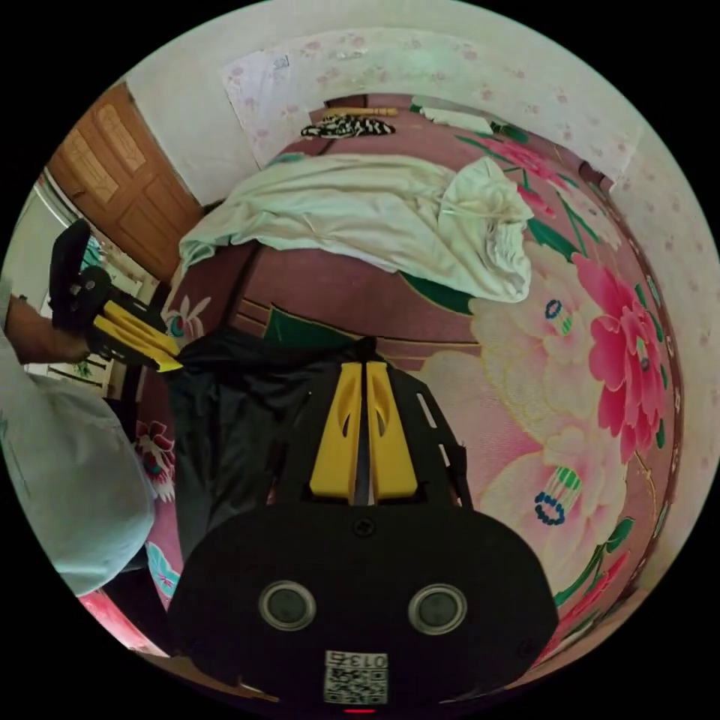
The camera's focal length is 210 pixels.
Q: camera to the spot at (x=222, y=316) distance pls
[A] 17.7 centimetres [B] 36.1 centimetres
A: [B] 36.1 centimetres
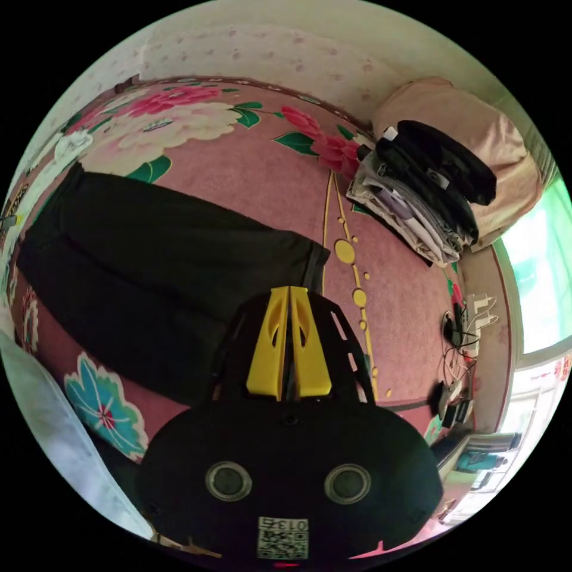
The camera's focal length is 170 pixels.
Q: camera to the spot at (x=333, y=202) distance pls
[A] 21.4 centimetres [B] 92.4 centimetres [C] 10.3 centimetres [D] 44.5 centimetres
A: [D] 44.5 centimetres
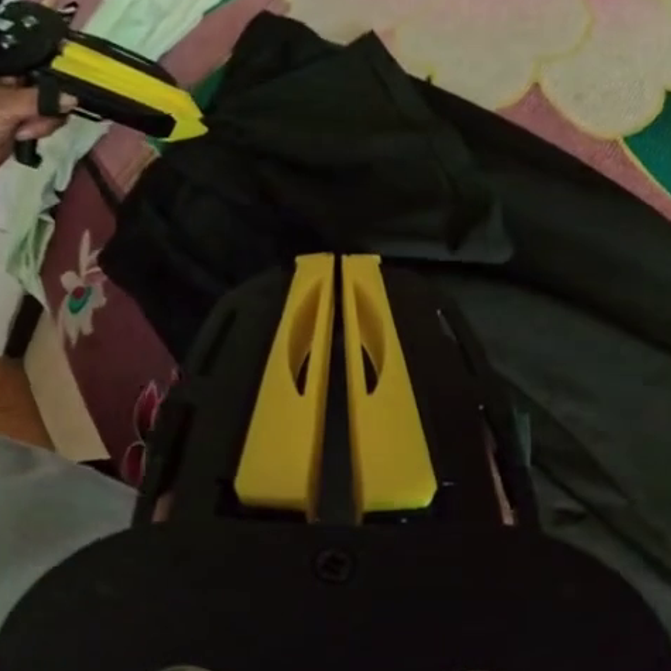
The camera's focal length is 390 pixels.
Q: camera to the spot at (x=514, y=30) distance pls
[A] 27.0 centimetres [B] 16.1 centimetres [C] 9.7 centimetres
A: [A] 27.0 centimetres
